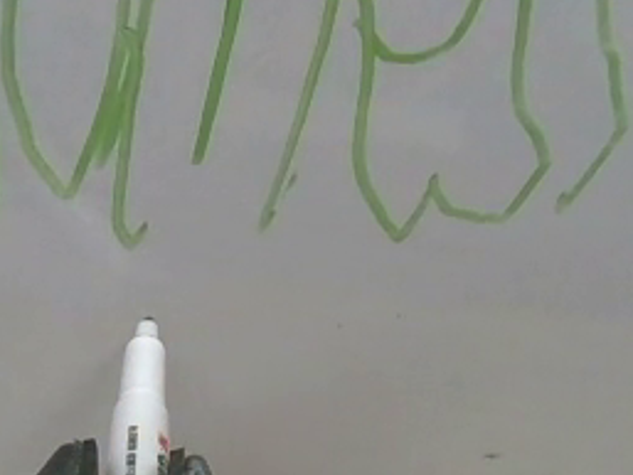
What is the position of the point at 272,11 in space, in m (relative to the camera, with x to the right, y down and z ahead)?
(-0.008, -0.038, 0.165)

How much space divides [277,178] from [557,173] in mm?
64

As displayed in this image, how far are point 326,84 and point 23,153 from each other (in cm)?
5.5

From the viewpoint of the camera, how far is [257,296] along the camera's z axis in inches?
7.80

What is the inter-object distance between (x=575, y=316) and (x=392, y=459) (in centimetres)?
5.7

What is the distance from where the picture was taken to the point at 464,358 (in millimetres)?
235

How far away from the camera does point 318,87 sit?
17.7 cm

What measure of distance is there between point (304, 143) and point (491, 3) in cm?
4.1

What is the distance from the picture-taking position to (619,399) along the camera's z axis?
27.1 cm

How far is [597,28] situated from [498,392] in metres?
0.095

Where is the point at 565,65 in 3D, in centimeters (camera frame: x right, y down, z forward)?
(4.7, -3.3, 19.7)

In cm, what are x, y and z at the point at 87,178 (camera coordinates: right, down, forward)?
(-4.0, -1.0, 16.7)

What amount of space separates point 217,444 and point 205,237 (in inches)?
2.29

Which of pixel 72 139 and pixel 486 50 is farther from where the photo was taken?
pixel 486 50

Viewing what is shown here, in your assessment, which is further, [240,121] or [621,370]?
[621,370]

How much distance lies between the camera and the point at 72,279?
17.7cm

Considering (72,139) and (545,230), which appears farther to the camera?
(545,230)

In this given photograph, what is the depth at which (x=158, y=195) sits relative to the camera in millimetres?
175

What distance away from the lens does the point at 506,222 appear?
21.5 cm

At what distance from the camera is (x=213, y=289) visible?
0.192m

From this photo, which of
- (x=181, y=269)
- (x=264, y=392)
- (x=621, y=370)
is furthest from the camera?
(x=621, y=370)

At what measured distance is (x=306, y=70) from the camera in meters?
0.174

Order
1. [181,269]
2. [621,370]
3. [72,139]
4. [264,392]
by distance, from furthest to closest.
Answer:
[621,370] → [264,392] → [181,269] → [72,139]
